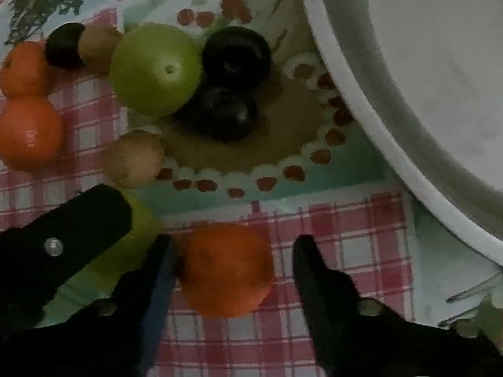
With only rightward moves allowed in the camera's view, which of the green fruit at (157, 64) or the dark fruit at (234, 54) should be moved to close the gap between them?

the green fruit

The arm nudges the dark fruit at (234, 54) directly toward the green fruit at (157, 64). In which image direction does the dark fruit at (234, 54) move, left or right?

left

